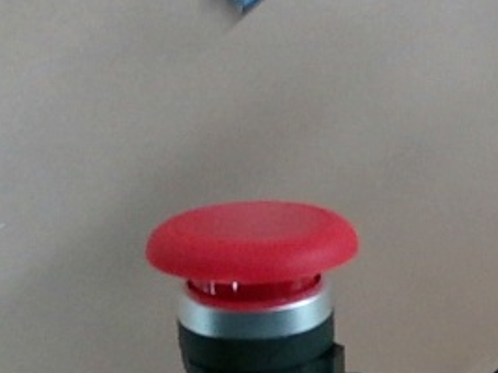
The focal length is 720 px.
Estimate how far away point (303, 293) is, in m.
0.133
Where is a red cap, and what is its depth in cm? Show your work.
Position in the image: (243, 252)
Endpoints: (146, 254), (355, 254)
Apparent size = 355 - 146 = 209 px
Physical size ≈ 3.9 cm
Depth = focal length × physical size / apparent size = 720 × 3.9 / 209 = 13.4 cm
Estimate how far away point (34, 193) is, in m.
0.353
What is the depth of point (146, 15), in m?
0.330
